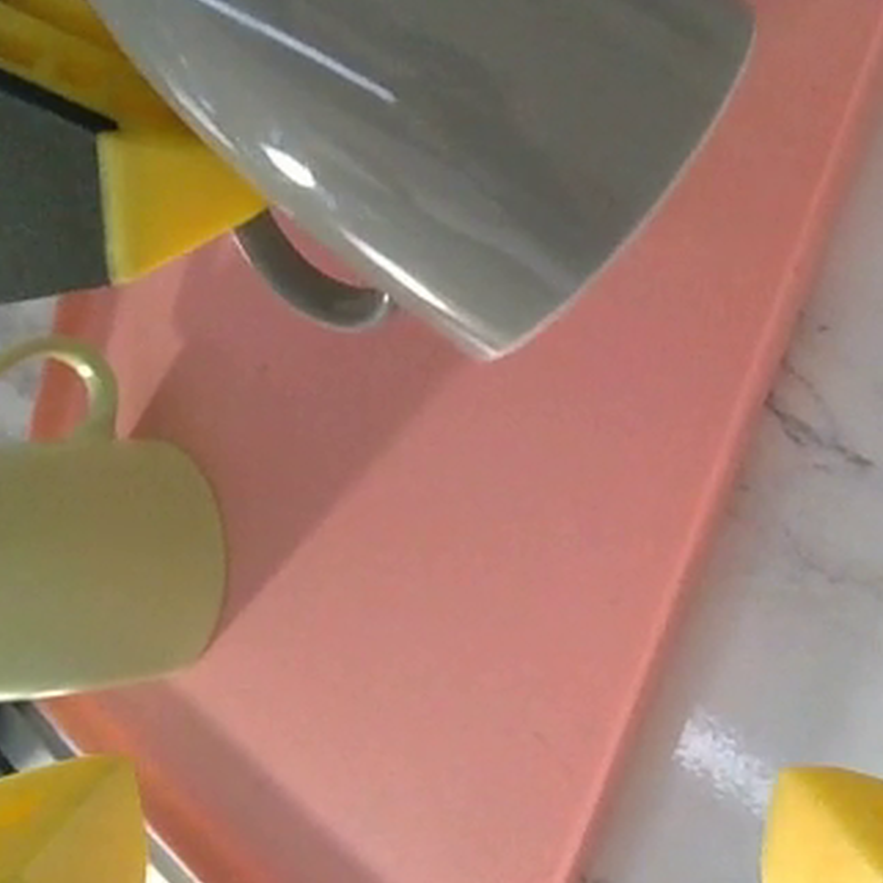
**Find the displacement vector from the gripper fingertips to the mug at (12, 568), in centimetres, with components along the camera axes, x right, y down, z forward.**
(-12.3, 1.2, 21.1)

